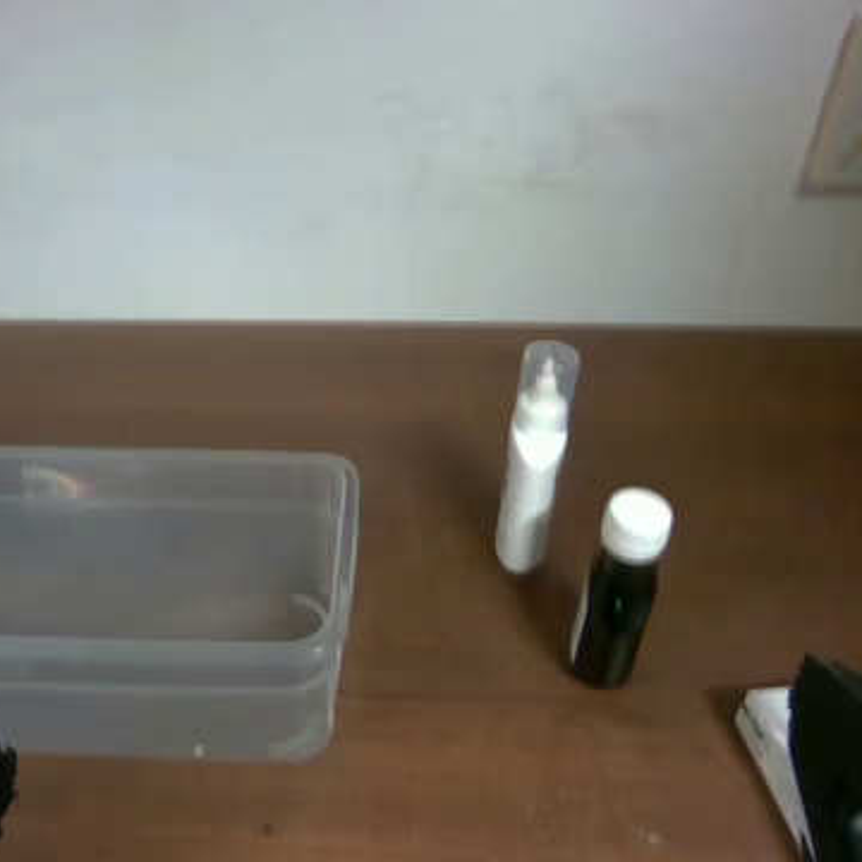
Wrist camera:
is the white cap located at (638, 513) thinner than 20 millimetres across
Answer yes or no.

No.

